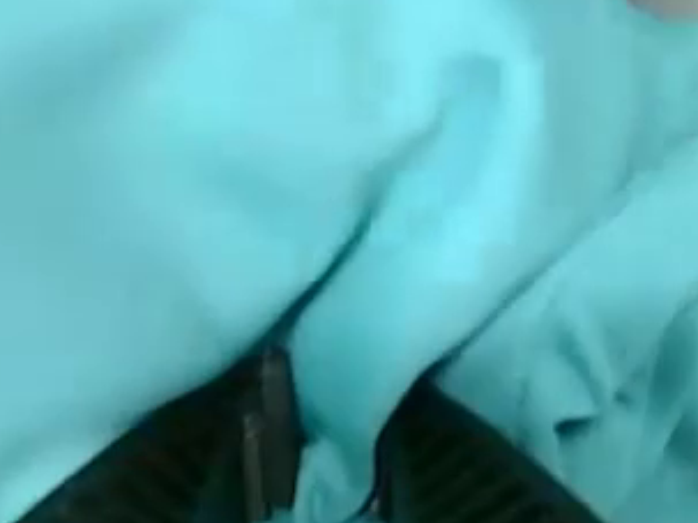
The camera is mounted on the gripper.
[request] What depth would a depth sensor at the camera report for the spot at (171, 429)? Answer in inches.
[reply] Roughly 4.5 in.
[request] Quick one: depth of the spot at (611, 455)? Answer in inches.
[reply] Roughly 5.3 in.
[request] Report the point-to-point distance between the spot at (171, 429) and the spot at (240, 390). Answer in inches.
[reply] Roughly 0.4 in.
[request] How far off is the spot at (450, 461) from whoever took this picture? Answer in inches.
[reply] Roughly 4.3 in.
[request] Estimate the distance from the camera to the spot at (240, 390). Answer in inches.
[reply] Roughly 4.8 in.
